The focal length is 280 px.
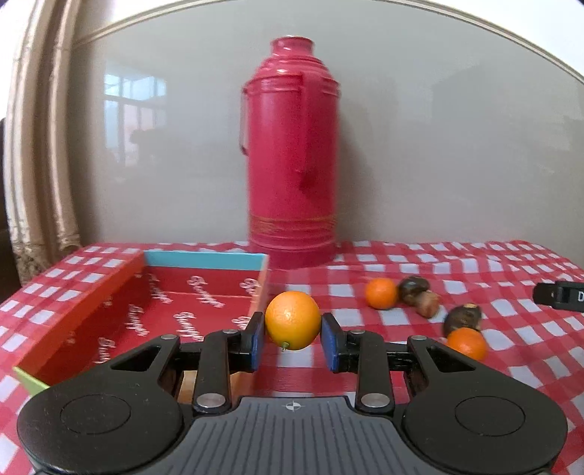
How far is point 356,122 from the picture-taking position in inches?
20.06

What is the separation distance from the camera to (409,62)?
0.46 meters

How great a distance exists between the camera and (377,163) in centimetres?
53.0

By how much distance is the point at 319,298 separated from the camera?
1.134 feet

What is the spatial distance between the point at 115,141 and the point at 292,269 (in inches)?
19.96

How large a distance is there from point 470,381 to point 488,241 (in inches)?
25.61

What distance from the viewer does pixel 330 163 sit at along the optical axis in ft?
1.33

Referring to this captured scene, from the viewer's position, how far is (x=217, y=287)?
1.127 ft

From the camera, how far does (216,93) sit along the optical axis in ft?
1.65

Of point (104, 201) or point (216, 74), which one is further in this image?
point (104, 201)

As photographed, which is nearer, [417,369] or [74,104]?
[417,369]

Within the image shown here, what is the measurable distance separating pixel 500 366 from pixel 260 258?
294mm

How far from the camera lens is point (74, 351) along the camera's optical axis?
0.598ft

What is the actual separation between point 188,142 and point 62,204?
353mm

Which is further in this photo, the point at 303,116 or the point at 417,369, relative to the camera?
the point at 303,116

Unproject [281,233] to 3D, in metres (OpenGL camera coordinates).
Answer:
(-0.016, 0.006, -0.415)

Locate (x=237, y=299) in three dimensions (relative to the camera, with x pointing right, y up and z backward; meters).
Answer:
(-0.068, -0.077, -0.338)

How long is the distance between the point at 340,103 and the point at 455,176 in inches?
11.47

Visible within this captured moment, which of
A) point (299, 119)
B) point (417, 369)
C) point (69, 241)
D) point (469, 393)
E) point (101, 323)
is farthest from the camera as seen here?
point (69, 241)

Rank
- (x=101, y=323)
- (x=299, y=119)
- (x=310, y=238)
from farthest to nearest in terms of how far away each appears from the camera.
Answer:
(x=310, y=238), (x=299, y=119), (x=101, y=323)

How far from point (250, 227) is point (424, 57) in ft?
1.66

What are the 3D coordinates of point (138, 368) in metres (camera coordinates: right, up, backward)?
(-0.052, -0.043, -0.077)

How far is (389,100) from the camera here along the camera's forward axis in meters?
0.49
